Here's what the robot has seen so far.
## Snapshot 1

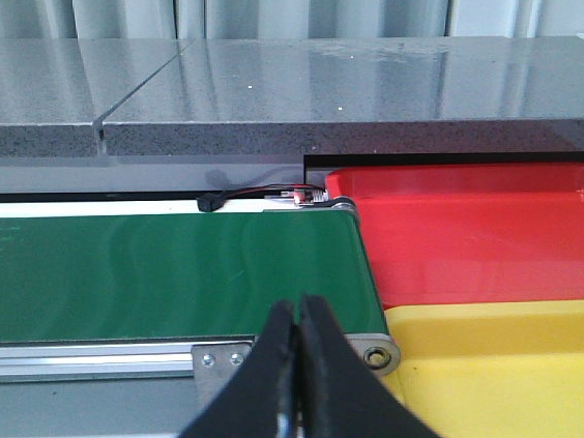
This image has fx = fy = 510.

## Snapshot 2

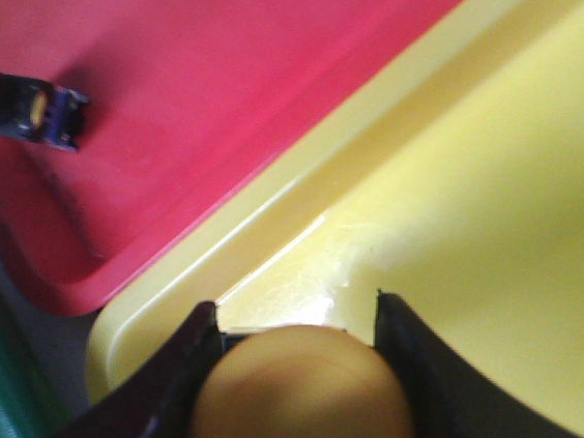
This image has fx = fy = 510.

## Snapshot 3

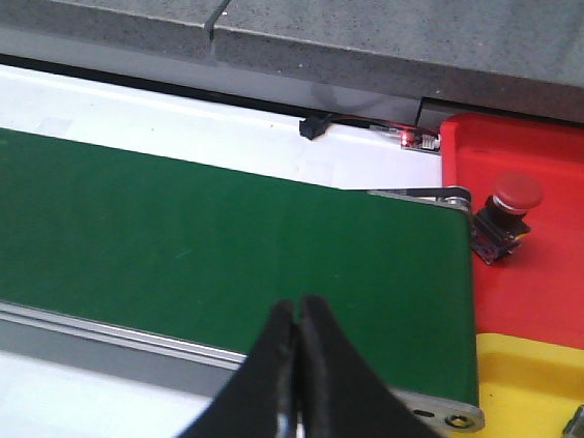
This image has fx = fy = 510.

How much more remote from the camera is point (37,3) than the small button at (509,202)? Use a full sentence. The camera's distance to point (37,3) is greater than its distance to the small button at (509,202) by 13.0 centimetres.
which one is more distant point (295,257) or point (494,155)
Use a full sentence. Between point (295,257) and point (494,155), the greater distance from the camera belongs to point (494,155).
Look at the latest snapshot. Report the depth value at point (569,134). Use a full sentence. Measured from the camera, point (569,134) is 50.5 centimetres away.
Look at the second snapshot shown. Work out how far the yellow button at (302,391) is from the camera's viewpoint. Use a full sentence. The picture puts the yellow button at (302,391) at a depth of 9.4 centimetres.
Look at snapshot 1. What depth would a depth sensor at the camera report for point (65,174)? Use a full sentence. The distance from the camera to point (65,174) is 58.7 centimetres.
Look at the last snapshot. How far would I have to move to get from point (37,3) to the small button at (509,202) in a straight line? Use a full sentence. Point (37,3) and the small button at (509,202) are 48.9 centimetres apart.
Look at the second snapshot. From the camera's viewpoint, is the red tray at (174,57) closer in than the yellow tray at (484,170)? Nope
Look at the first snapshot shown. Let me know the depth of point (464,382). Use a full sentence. The camera is separated from point (464,382) by 34.4 centimetres.
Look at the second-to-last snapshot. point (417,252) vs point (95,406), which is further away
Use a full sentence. Of point (417,252) and point (95,406), the more distant from the viewpoint is point (417,252).
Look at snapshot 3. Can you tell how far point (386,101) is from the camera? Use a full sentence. Point (386,101) is at a depth of 53.5 centimetres.
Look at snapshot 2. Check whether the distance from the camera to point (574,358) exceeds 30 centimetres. Nope
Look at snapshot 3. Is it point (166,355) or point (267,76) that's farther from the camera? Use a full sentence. Of the two, point (166,355) and point (267,76), the farther is point (267,76).
